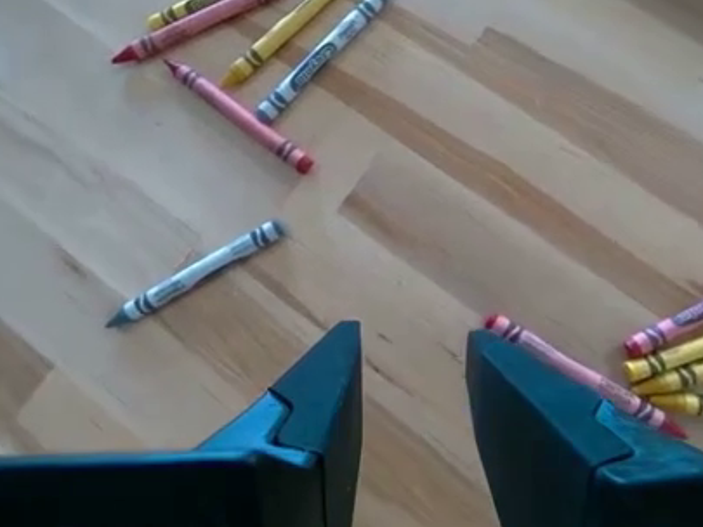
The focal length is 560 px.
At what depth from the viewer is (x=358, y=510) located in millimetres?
239

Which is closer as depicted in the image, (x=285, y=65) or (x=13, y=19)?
(x=285, y=65)

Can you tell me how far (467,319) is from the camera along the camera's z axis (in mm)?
244

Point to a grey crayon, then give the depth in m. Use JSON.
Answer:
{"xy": [200, 274], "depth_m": 0.257}

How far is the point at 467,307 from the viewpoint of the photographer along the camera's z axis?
0.24 metres

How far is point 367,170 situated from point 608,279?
117 mm

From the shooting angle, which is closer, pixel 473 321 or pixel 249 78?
pixel 473 321

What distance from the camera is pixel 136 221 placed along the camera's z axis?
0.27m

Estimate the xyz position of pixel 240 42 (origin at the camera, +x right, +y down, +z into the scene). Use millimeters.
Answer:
(-54, -109, 276)

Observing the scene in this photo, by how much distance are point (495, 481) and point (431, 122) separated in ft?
0.65

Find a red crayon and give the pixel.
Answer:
(571,371)

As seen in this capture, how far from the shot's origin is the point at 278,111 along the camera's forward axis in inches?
10.44

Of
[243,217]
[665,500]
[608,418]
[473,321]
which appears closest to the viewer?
[665,500]

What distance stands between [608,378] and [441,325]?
0.239ft

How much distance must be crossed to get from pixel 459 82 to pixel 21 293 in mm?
230

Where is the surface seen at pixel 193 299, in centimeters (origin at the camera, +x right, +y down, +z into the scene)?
(-7.2, 1.6, 26.1)

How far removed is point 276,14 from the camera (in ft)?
0.91

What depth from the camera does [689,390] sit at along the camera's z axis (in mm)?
224

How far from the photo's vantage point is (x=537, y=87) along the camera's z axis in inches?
10.00
